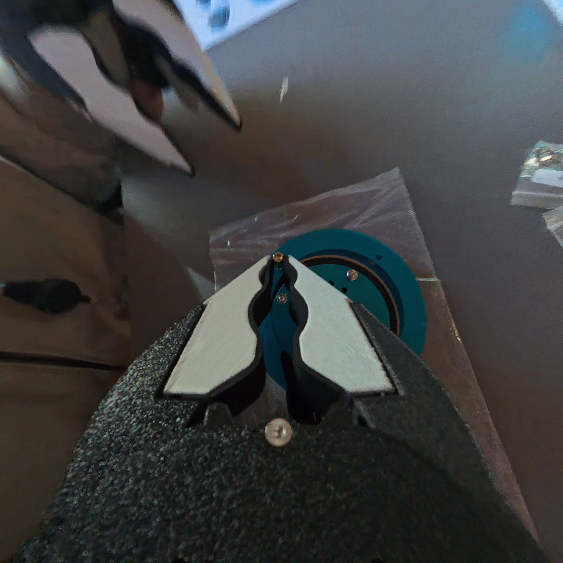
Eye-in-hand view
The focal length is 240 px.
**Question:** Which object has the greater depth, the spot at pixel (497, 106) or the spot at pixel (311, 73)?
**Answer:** the spot at pixel (311, 73)

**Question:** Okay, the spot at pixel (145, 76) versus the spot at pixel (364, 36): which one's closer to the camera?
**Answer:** the spot at pixel (145, 76)

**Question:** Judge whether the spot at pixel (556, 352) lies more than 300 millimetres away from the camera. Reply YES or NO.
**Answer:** NO

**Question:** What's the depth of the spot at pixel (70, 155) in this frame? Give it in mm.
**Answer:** 231 millimetres

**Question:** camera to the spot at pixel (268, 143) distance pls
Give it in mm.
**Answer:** 231 millimetres

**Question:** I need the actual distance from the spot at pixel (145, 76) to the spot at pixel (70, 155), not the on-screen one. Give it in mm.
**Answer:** 123 millimetres

